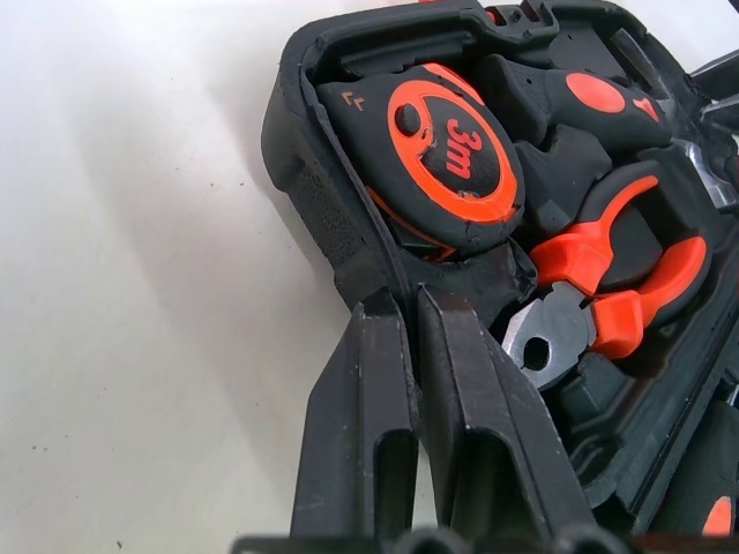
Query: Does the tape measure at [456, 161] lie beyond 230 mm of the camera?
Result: no
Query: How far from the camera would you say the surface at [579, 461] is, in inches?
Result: 4.6 in
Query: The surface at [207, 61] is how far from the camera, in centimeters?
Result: 13.8 cm
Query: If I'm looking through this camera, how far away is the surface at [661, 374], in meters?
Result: 0.130 m
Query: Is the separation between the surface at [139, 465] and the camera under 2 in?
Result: no
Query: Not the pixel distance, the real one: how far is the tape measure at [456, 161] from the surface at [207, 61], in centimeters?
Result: 8.3 cm
